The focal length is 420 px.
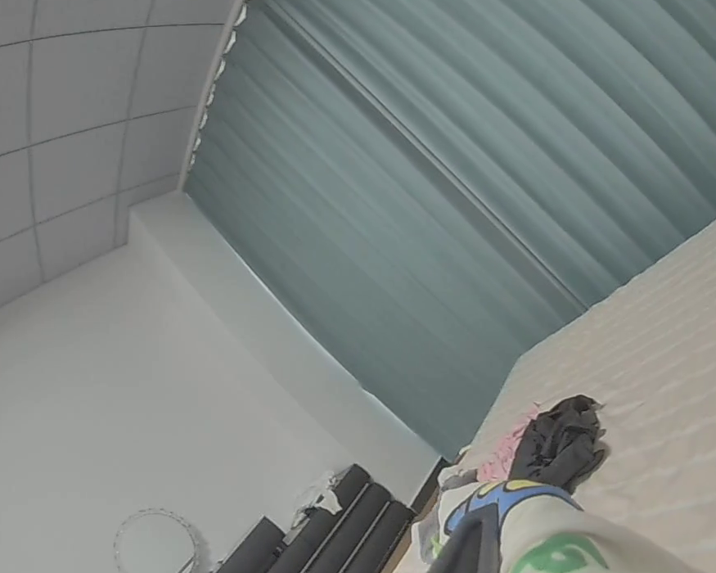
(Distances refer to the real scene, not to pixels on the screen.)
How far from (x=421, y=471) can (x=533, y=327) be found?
144.1 centimetres

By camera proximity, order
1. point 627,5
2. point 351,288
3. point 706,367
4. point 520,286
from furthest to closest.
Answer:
point 351,288 → point 520,286 → point 627,5 → point 706,367

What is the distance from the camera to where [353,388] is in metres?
3.036

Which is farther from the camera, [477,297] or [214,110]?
[214,110]

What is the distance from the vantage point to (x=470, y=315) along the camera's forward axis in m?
2.253

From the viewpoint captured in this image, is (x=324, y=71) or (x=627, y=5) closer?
(x=627, y=5)

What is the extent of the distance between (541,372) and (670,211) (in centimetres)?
87.9

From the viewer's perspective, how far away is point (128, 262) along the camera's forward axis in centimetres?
325.2

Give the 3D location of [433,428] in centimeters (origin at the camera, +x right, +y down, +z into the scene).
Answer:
(49.0, 99.1, 285.0)

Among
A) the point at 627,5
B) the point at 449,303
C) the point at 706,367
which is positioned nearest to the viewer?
the point at 706,367

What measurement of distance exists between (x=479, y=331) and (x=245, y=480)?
70.64 inches

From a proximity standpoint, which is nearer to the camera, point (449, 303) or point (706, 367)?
point (706, 367)

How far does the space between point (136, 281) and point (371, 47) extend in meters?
2.383

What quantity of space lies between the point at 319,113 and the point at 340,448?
80.30 inches

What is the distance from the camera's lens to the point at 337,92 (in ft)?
7.075

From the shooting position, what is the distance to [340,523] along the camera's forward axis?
2.443m

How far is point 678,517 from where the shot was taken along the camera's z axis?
0.424m

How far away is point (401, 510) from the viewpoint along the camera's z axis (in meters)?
2.617

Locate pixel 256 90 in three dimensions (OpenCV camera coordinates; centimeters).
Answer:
(-66.0, -115.9, 251.0)

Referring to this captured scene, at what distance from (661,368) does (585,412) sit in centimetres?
20.7

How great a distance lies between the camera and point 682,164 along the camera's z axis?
1.296 m

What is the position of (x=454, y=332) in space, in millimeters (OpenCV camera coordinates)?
(541, 265, 2370)

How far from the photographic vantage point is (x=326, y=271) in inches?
109.57
